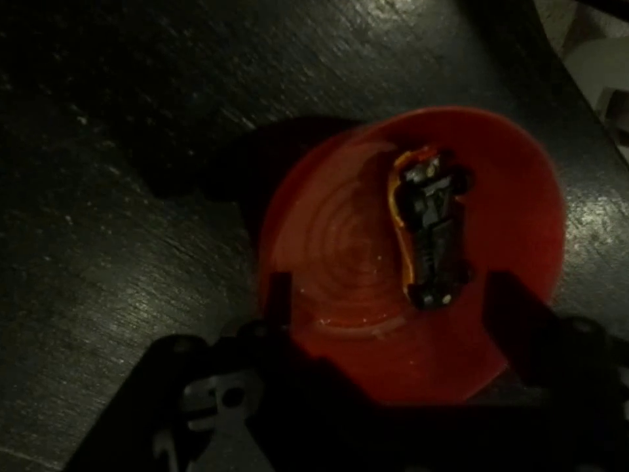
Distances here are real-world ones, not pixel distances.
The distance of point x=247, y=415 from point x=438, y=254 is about 116 mm.
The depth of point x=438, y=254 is 204 mm.
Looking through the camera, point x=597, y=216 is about 252 mm away.
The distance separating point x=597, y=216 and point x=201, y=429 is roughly 228 mm.
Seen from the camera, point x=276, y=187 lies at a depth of 188 mm.
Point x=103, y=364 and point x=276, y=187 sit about 98 mm from each other.
